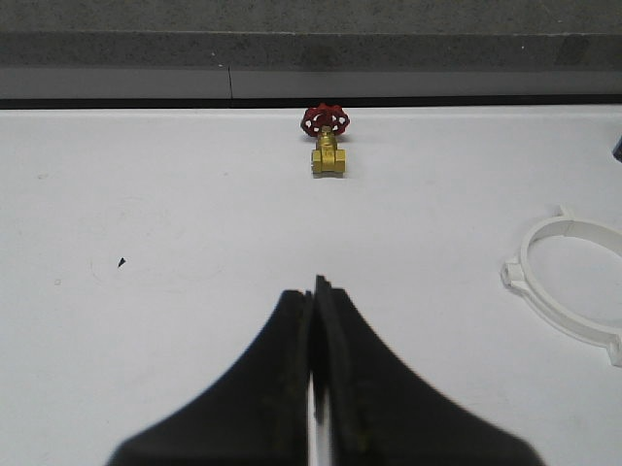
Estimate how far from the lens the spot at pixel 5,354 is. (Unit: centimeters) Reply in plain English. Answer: The spot at pixel 5,354 appears at a camera distance of 35.7 centimeters.
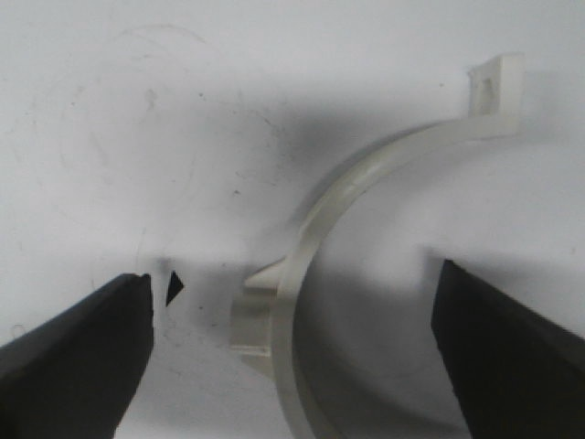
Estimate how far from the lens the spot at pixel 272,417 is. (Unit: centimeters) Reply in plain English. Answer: The spot at pixel 272,417 appears at a camera distance of 13.8 centimeters.
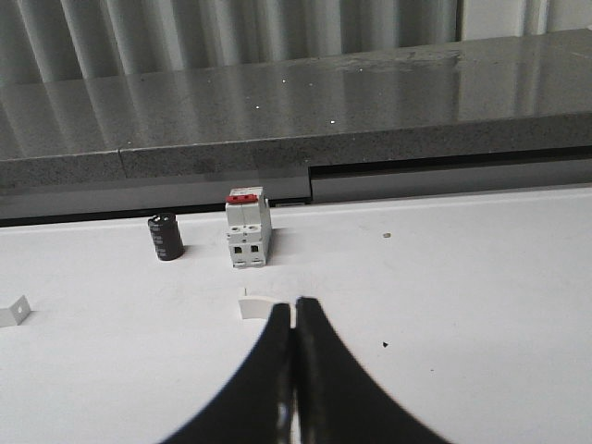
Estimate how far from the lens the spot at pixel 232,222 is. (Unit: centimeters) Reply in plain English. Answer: The spot at pixel 232,222 appears at a camera distance of 47.2 centimeters.
